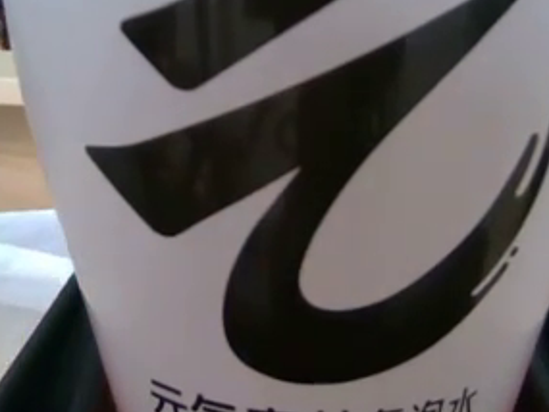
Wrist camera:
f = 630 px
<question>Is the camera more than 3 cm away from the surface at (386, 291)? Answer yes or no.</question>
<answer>Yes.</answer>
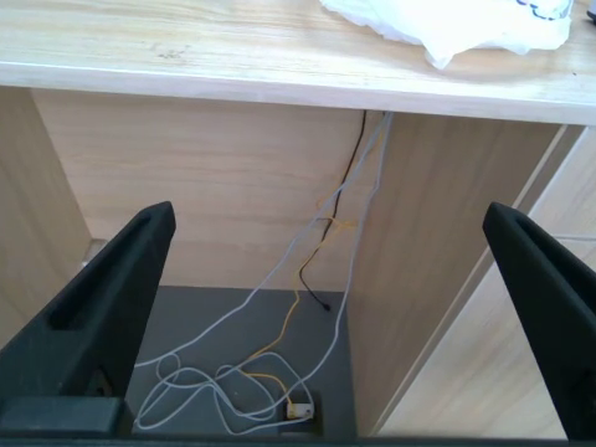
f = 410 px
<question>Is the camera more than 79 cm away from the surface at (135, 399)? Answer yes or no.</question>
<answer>Yes.</answer>
